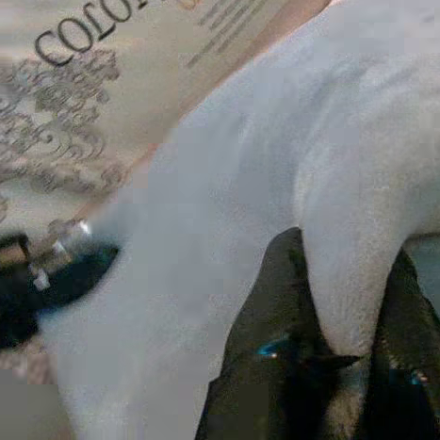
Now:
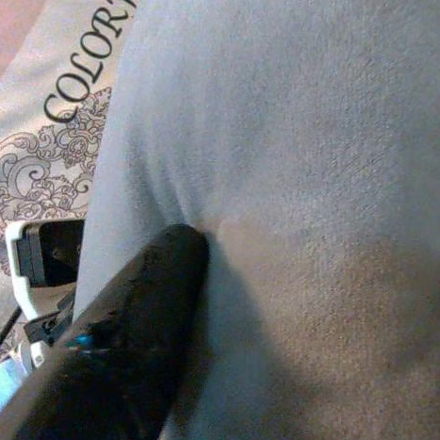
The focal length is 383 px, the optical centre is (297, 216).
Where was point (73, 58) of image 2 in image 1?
[87, 8]
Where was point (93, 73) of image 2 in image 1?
[103, 30]
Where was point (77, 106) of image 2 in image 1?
[73, 56]
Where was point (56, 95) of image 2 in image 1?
[54, 34]
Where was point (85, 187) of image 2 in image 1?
[49, 137]
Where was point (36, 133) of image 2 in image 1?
[16, 63]
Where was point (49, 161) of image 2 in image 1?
[19, 96]
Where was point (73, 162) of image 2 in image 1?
[45, 107]
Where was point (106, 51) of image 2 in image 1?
[124, 16]
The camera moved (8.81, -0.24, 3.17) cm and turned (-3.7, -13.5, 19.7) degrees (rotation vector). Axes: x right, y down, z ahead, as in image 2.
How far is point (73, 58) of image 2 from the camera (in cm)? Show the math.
In image 1: (87, 8)
Lens distortion: small
Corrected for the turn = (87, 8) rotated by (3.7, 13.5, -19.7) degrees = (132, 63)
Disparity in x = 132 − 73 = 59 px
Pixels from centre = 132 − 297 = -165 px
Depth = (focal length × move right − pixels from centre × move ahead) / disparity = (383 × 8.81 − (-165) × 3.17) / 59 = (3374.23 − (-523.05)) / 59 = 3897.28 / 59 = 66.1 cm
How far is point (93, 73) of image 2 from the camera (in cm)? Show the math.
In image 1: (103, 30)
Lens distortion: small
Corrected for the turn = (103, 30) rotated by (3.7, 13.5, -19.7) degrees = (151, 76)
Disparity in x = 151 − 93 = 58 px
Pixels from centre = 151 − 297 = -146 px
Depth = (focal length × move right − pixels from centre × move ahead) / disparity = (383 × 8.81 − (-146) × 3.17) / 58 = (3374.23 − (-462.82)) / 58 = 3837.05 / 58 = 66.2 cm
